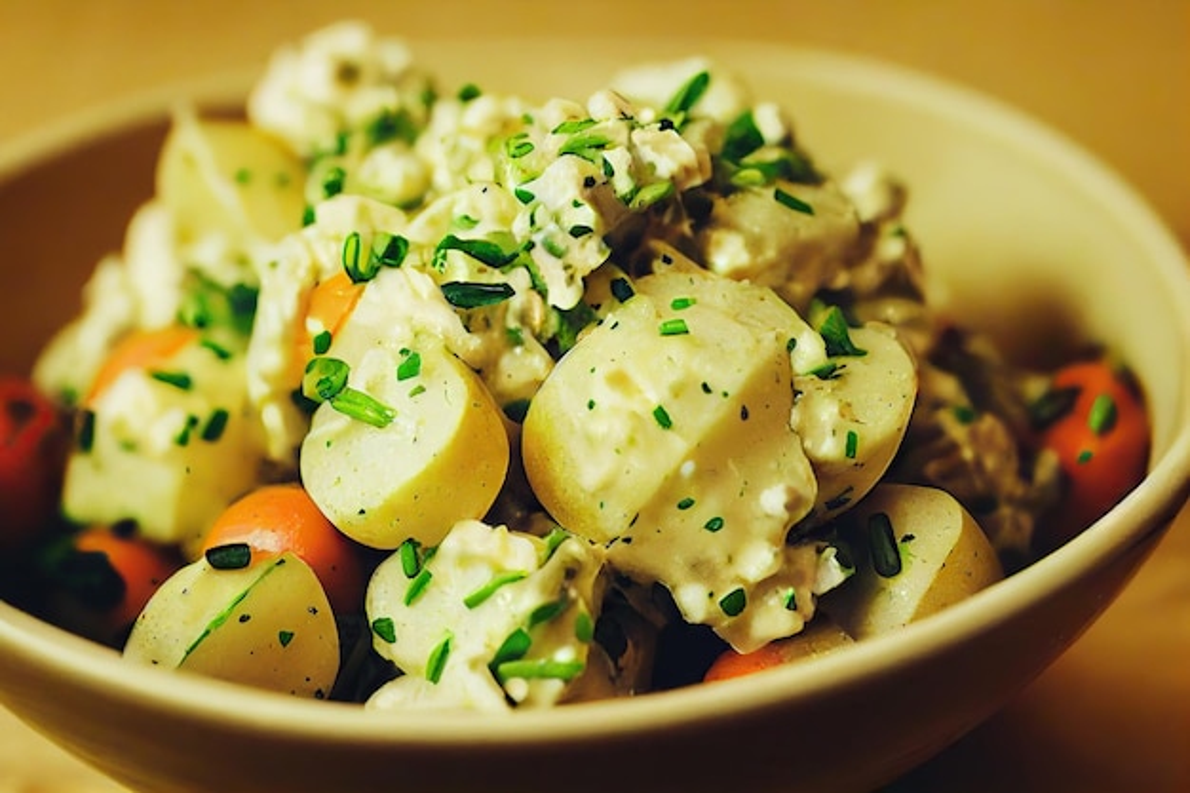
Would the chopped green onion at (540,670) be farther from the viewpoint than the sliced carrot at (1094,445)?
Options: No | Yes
No
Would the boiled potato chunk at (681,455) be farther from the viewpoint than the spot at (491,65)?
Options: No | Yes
No
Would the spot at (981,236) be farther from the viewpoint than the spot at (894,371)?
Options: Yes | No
Yes
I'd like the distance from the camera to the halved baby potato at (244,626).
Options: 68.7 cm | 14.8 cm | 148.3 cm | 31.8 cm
31.8 cm
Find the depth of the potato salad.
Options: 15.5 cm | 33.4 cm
33.4 cm
